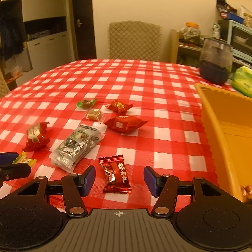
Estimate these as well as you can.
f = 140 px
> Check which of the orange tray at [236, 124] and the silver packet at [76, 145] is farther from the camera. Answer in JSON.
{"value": "orange tray"}
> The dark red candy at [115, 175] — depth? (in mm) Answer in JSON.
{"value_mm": 165}
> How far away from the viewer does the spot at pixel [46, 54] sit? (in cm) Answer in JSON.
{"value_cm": 205.1}
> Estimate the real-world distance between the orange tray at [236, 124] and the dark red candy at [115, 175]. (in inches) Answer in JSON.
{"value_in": 11.3}
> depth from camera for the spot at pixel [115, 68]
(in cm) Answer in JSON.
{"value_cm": 48.6}
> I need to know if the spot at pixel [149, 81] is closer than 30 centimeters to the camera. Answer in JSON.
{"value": false}
